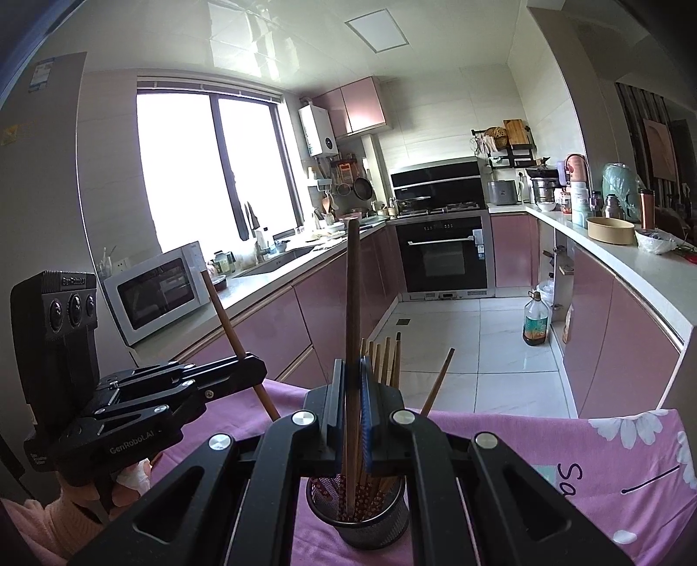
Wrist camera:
**depth of the spot at pixel [343, 121]
Give it in meters. Return JSON.**
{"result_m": 2.18}

**Estimate the distance between the camera and the spot at pixel [438, 318]. Give it in meters. Return JSON.**
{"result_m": 2.04}

**What margin of depth does the spot at pixel [552, 370] have over the spot at pixel [533, 466]? Give it in meters. Return JSON.**
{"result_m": 0.94}

**The spot at pixel [167, 372] is how far from the camera? Give it in meters. Return JSON.**
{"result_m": 0.14}

**The spot at pixel [343, 121] from the spot at pixel [552, 370], distance? Give it in meters. Return JSON.**
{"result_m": 2.66}

**Is distance camera to the spot at pixel [398, 250] smaller than 1.1 meters? Return JSON.**
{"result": false}

